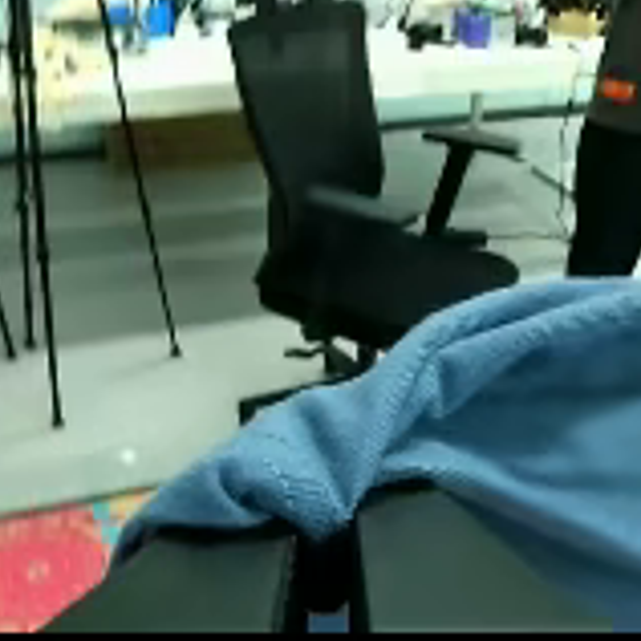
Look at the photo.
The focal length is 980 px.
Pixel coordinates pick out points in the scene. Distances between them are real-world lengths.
How far is it from the point at (598, 180) over to the point at (590, 131)? -> Approximately 0.3 ft
What's the camera's distance to the point at (590, 131)? -> Approximately 5.4 ft
what's the real distance the point at (594, 172) to the point at (638, 83) -> Approximately 0.6 ft
Check whether the distance from the camera to the point at (638, 83) exceeds 2.8 ft. -> Yep
So how far away from us is the point at (594, 172) in this picture? -> Approximately 5.4 ft
If I'm looking through this camera, how far away is the point at (598, 180)? -> Approximately 5.4 ft
